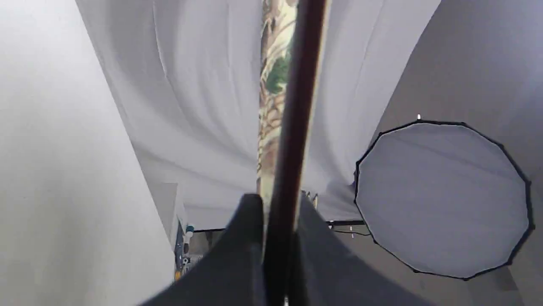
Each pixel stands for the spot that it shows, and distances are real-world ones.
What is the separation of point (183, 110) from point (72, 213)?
1351mm

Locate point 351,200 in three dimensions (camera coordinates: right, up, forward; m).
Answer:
(0.561, -0.464, 2.557)

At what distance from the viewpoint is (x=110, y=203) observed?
0.447 metres

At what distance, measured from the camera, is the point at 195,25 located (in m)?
1.333

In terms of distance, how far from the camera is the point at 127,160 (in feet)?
1.678

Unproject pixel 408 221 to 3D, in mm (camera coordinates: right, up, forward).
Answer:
(854, -546, 2316)

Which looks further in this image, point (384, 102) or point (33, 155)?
point (384, 102)

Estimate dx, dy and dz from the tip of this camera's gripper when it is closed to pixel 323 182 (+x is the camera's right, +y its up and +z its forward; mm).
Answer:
(349, -297, 2273)

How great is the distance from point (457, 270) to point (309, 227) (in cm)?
235.6

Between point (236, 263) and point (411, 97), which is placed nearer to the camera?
point (236, 263)

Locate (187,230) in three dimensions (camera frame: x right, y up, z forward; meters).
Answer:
(-0.441, -0.550, 2.127)

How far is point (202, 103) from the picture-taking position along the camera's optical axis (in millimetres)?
1637

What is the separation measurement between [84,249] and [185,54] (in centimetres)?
113.2

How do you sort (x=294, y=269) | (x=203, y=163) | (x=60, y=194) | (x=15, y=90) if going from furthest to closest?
(x=203, y=163)
(x=60, y=194)
(x=15, y=90)
(x=294, y=269)

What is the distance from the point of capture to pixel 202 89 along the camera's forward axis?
1571 millimetres

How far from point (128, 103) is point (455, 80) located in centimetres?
281.5

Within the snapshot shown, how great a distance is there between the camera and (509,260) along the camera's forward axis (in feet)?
6.940

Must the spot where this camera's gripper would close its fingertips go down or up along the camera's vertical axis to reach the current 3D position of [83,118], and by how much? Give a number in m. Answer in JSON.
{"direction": "up", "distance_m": 0.041}

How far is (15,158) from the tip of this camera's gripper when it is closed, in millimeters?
209

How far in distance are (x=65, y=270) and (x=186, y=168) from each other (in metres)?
1.746

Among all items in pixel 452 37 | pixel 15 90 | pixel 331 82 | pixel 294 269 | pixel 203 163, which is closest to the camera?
pixel 294 269

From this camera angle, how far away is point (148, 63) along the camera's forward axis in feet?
4.765

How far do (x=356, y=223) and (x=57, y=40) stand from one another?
2.762 meters

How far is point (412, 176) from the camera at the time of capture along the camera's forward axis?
259.2 cm

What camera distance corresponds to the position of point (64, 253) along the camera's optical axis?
0.326 metres

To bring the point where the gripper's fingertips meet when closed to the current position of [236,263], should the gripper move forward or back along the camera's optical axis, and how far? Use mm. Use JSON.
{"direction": "back", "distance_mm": 45}

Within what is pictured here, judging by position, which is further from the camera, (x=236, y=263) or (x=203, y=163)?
(x=203, y=163)
